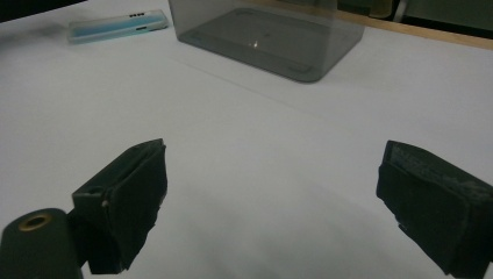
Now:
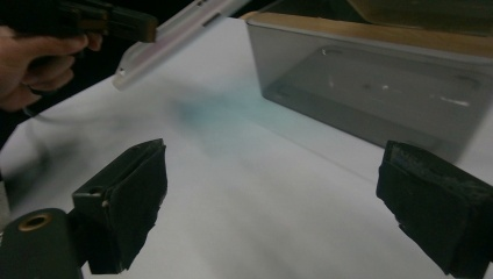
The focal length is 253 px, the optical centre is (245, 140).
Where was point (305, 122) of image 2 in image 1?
[212, 57]
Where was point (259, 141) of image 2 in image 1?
[169, 69]
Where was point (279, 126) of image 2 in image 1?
[189, 59]
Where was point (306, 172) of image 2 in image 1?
[206, 88]
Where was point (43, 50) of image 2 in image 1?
out of view
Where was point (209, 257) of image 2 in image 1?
[108, 146]
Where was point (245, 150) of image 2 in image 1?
[155, 75]
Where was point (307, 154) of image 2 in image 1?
[209, 77]
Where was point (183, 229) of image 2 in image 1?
[84, 129]
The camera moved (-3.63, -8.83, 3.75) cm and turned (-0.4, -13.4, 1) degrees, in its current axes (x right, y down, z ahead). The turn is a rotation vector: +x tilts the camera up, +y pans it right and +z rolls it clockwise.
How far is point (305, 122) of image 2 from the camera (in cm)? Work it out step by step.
Same point in image 1: (212, 57)
Lens distortion: small
Corrected for the turn = (212, 57) rotated by (0.4, 13.4, -1) degrees = (270, 55)
Disparity in y = 55 - 122 = -67 px
Pixels from centre = 55 - 140 = -85 px
Depth = (focal length × move down - pixels from centre × move ahead) / disparity = (253 × (-8.83) - (-85) × 3.75) / (-67) = (-2233.99 - (-318.75)) / (-67) = -1915.24 / (-67) = 28.6 cm
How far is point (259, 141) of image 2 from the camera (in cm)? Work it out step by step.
Same point in image 1: (169, 69)
Lens distortion: small
Corrected for the turn = (169, 69) rotated by (0.4, 13.4, -1) degrees = (229, 71)
Disparity in y = 71 - 141 = -70 px
Pixels from centre = 71 - 140 = -69 px
Depth = (focal length × move down - pixels from centre × move ahead) / disparity = (253 × (-8.83) - (-69) × 3.75) / (-70) = (-2233.99 - (-258.75)) / (-70) = -1975.24 / (-70) = 28.2 cm
